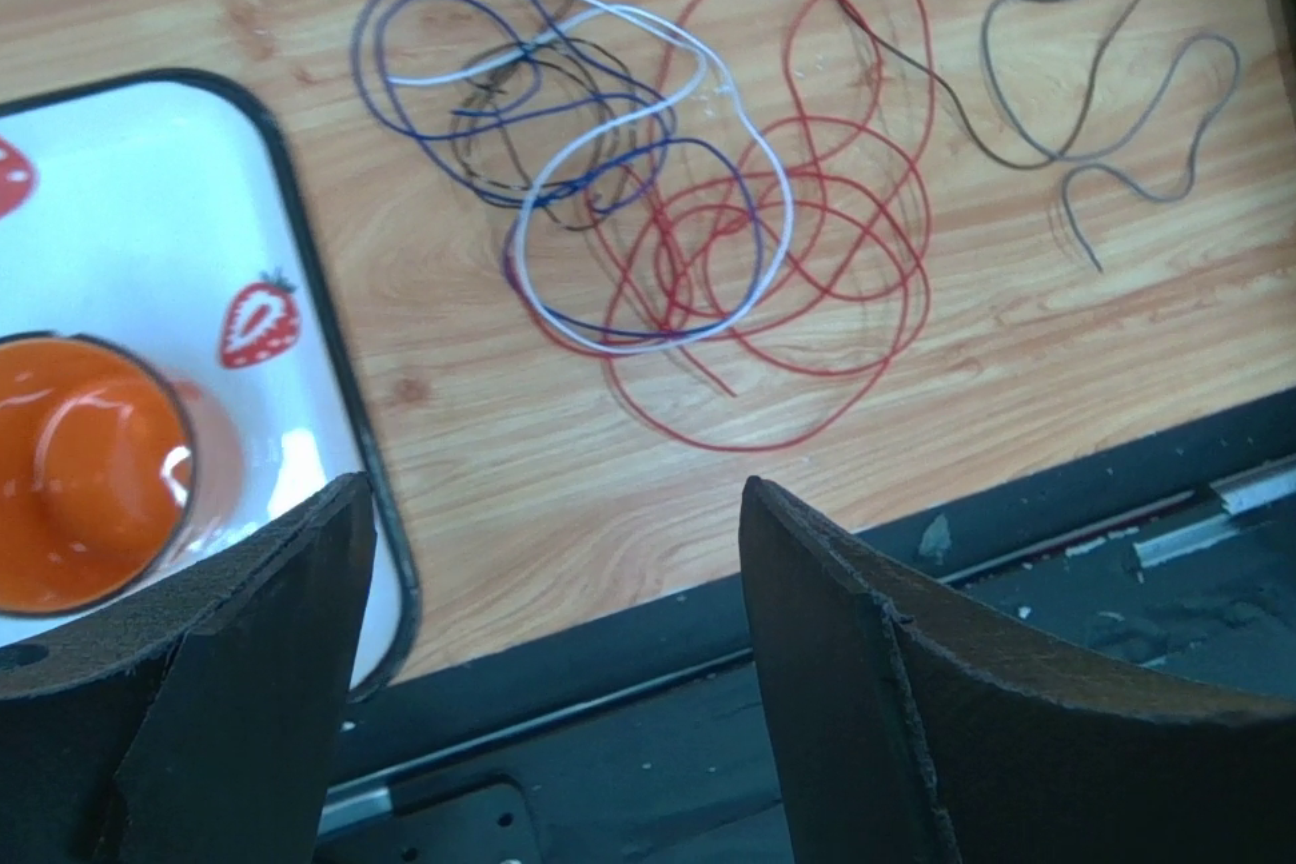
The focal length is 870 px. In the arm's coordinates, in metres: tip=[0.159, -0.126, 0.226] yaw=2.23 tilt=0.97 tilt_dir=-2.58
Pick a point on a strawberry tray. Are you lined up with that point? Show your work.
Strawberry tray: at (96, 203)
Where the gripper would land if it went straight down: (484, 480)
Error right in the picture ≈ -0.160 m
Error up in the picture ≈ 0.110 m
Picture right, in the arm's axes = (cos(yaw), sin(yaw)) = (cos(2.23), sin(2.23)) = (-0.612, 0.790)
Picture up, in the arm's axes = (-sin(yaw), cos(yaw)) = (-0.790, -0.612)
Move = error right * picture right + error up * picture up = -0.160 * (-0.612, 0.790) + 0.110 * (-0.790, -0.612) = (0.011, -0.194) m
Goal = tip + move = (0.159, -0.126) + (0.011, -0.194) = (0.170, -0.320) m
Distance to move = sqrt(0.011^2 + (-0.194)^2) = 0.194 m
Lined up (within 0.02 m)? 0.194 >= 0.02, so no
